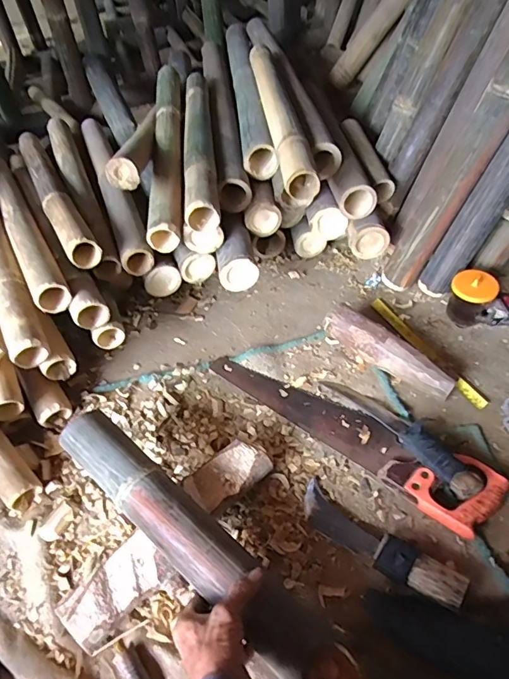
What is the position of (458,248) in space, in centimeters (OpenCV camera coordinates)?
(37.7, -16.8, 84.6)

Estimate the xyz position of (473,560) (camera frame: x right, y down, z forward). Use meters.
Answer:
(0.293, 0.295, 0.610)

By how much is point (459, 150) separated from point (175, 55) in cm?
99.6

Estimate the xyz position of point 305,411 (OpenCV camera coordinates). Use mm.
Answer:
(88, 123, 777)

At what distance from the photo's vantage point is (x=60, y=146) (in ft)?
3.553

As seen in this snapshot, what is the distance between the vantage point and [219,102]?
111.1 centimetres

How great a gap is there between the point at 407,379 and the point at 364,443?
0.142 metres

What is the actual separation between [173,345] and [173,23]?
6.150 ft

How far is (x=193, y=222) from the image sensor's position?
76.9 cm

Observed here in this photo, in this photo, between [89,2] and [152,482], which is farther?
[89,2]

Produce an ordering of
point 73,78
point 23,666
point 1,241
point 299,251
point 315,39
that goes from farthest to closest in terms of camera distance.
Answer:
point 315,39, point 73,78, point 299,251, point 1,241, point 23,666

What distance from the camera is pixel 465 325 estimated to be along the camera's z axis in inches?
34.35

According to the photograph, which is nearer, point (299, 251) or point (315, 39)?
point (299, 251)

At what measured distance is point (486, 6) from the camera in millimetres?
761

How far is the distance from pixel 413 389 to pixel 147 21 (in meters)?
1.418

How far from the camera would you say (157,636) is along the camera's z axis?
570 millimetres

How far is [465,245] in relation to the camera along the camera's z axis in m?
0.835

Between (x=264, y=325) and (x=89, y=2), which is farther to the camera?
(x=89, y=2)

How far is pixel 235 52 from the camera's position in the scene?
1.329m

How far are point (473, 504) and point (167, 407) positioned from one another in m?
0.498

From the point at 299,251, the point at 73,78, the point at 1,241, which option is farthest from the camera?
the point at 73,78

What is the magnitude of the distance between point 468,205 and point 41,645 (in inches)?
36.37

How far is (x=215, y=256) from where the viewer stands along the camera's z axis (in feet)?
2.906
